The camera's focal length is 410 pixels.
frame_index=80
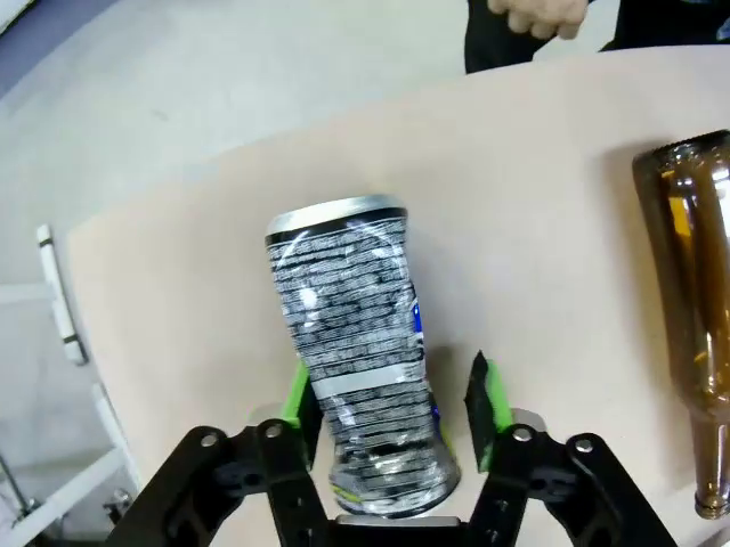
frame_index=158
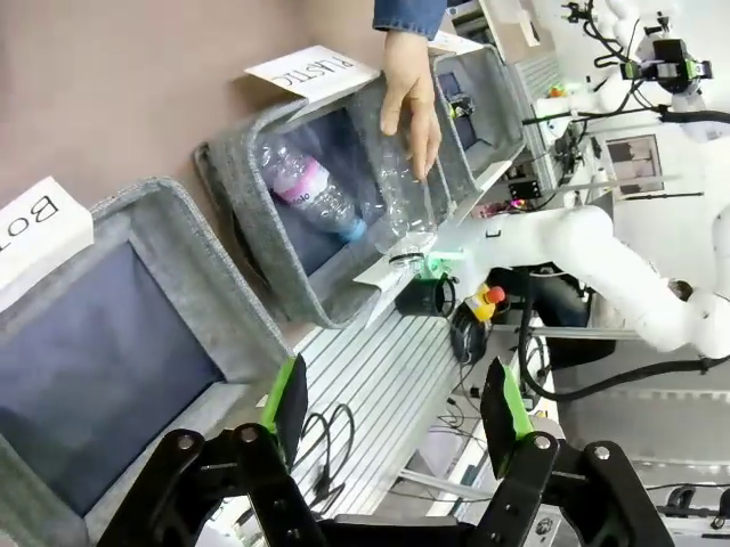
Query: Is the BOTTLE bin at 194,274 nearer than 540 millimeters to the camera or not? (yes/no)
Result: Yes
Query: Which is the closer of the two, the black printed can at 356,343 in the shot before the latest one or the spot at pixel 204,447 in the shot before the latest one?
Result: The spot at pixel 204,447 in the shot before the latest one
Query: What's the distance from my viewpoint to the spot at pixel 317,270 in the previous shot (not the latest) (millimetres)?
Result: 124 millimeters
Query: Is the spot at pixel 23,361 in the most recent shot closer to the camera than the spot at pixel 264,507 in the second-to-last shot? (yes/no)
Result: No
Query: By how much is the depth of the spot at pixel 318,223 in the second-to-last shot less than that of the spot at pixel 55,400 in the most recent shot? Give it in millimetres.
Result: 163 millimeters
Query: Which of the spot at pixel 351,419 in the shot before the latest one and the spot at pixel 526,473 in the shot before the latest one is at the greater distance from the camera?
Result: The spot at pixel 351,419 in the shot before the latest one
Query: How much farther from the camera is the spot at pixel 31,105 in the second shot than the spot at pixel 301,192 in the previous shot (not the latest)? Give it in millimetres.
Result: 89 millimeters
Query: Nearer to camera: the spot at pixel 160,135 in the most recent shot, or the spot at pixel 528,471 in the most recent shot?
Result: The spot at pixel 528,471 in the most recent shot
